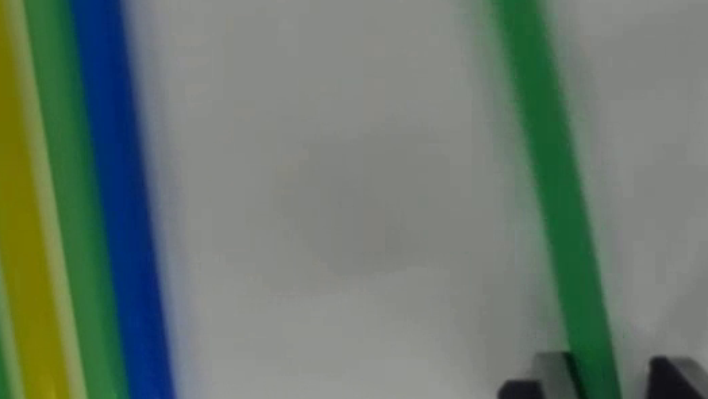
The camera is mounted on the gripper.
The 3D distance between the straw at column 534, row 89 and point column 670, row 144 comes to 2.5cm.
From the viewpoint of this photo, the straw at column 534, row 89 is 15.8cm away.
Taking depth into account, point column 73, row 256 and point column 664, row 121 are 10.8cm apart.
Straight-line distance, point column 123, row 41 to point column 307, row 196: 4.1cm.
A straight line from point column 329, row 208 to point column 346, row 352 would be 2.7cm long.
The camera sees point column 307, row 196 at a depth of 16.7cm.
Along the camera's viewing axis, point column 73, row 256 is 17.4cm out.
